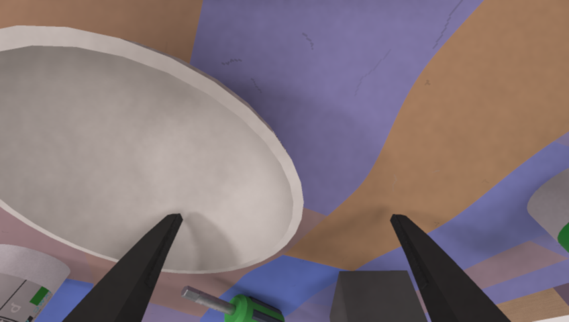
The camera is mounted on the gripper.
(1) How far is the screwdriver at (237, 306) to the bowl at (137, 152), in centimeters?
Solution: ~14.1 cm
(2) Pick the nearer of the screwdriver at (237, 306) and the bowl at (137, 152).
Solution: The bowl sits closer.
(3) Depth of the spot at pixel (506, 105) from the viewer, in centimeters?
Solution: 6.9 cm from the camera.
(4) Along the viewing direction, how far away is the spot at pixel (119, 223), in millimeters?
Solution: That's 92 mm.
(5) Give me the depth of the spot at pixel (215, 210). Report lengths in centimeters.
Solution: I'd say 9.7 cm.
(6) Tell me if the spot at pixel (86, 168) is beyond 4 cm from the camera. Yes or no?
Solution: Yes.
